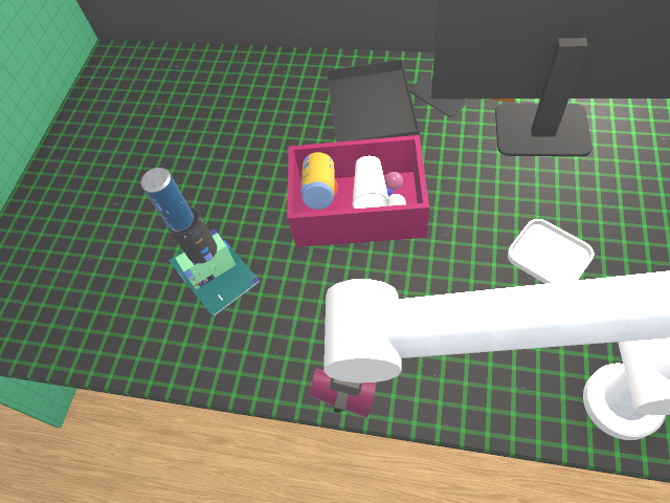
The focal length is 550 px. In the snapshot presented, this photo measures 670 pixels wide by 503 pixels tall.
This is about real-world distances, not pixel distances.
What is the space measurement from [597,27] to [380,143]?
49.2 centimetres

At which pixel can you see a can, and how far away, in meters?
[166, 198], 0.974 meters

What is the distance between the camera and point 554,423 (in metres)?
1.03

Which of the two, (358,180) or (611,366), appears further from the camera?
(358,180)

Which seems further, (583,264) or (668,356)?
(583,264)

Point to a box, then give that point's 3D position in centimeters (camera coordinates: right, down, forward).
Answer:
(209, 267), at (-27.3, 3.5, 120.4)

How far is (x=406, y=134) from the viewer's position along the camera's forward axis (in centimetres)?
137.4

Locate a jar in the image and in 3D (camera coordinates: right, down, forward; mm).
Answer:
[317, 180], at (-37, -150, 1168)

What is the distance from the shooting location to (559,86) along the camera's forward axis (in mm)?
1215

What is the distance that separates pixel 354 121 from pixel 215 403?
78.9cm

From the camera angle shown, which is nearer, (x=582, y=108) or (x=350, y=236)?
(x=350, y=236)

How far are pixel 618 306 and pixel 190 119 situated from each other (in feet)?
3.98

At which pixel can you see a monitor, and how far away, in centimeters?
(550, 63), 119.6 centimeters

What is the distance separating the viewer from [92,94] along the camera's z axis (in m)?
1.60

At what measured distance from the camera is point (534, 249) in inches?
47.57

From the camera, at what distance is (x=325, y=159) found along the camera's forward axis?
1.23 metres

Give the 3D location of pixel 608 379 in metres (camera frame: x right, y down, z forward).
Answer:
(0.507, 0.237, 1.022)

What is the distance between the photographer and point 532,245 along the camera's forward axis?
1214 mm

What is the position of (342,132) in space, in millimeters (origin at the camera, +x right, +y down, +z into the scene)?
(20, -309, 1434)

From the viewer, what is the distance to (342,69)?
1.51 metres

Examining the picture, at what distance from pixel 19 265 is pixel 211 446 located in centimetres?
76.3
